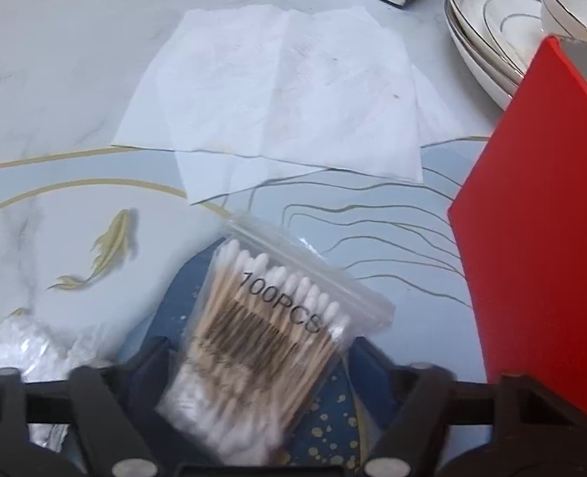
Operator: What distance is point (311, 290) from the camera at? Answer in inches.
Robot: approx. 5.8 in
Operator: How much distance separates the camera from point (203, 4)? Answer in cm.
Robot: approx. 29.0 cm
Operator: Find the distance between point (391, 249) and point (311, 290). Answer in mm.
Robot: approx. 60 mm
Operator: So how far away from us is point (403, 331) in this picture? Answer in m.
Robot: approx. 0.173 m
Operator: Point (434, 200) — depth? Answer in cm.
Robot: approx. 20.8 cm
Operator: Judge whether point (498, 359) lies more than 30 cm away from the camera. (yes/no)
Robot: no
